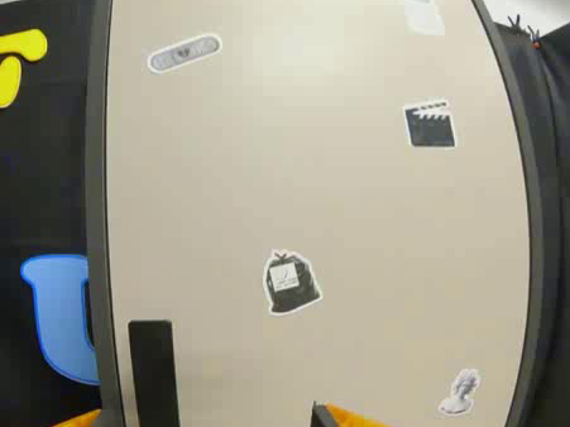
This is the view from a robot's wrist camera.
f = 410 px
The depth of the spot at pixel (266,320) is 28.8 cm.
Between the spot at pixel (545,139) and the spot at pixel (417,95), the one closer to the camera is the spot at pixel (417,95).
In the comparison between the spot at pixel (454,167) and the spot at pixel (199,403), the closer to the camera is the spot at pixel (199,403).
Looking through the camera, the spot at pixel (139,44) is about 30.1 cm away.
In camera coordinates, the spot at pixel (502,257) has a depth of 31.6 cm.
